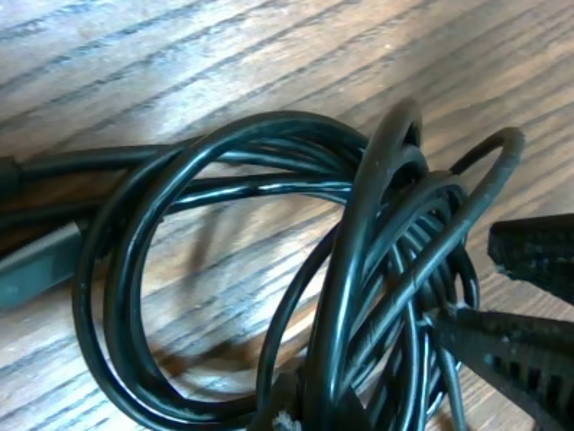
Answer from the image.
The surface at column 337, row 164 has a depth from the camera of 12.3 centimeters.
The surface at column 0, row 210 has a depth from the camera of 9.7 centimeters.
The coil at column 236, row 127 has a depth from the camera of 10.6 centimeters.
